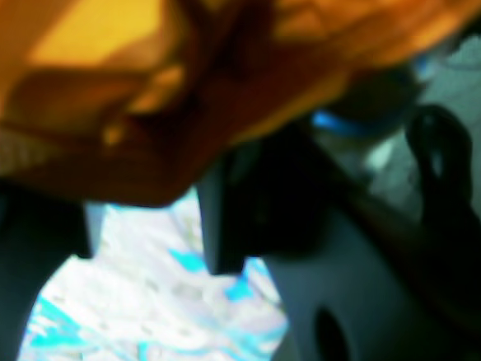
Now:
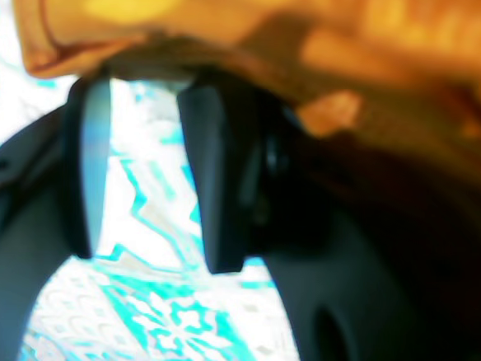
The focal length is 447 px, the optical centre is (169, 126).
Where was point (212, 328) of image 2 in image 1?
hidden
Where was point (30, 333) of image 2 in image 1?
out of view
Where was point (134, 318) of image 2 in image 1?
out of view
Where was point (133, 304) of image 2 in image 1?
out of view
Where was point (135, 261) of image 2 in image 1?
out of view
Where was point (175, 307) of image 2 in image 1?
out of view
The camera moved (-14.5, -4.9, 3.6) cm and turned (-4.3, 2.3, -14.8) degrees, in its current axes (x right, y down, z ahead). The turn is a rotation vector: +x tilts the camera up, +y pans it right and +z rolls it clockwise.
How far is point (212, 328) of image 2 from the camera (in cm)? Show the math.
In image 1: hidden, so can't triangulate
Estimated depth ~ 23.3 cm
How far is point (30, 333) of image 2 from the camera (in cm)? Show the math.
In image 1: out of view, so can't triangulate
Estimated depth ~ 37.9 cm
